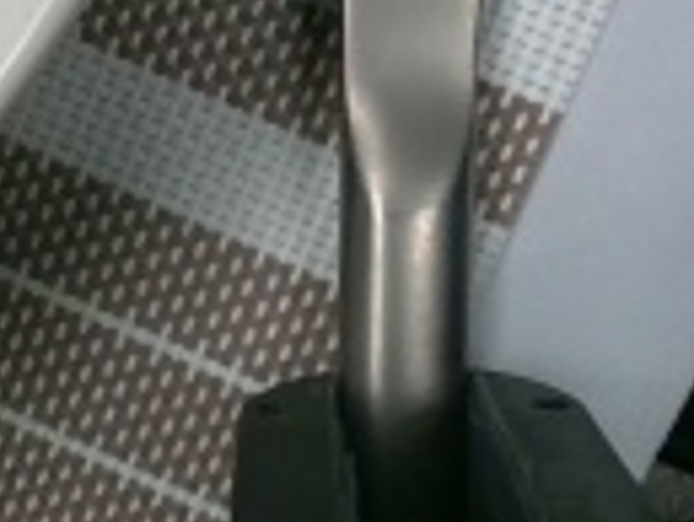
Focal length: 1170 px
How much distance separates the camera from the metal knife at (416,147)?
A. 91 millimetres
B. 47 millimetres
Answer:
A. 91 millimetres
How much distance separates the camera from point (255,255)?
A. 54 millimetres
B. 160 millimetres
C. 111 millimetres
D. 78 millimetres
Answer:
C. 111 millimetres
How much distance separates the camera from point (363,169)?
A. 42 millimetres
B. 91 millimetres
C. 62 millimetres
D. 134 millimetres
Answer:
B. 91 millimetres
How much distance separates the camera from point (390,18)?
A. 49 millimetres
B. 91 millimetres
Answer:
B. 91 millimetres
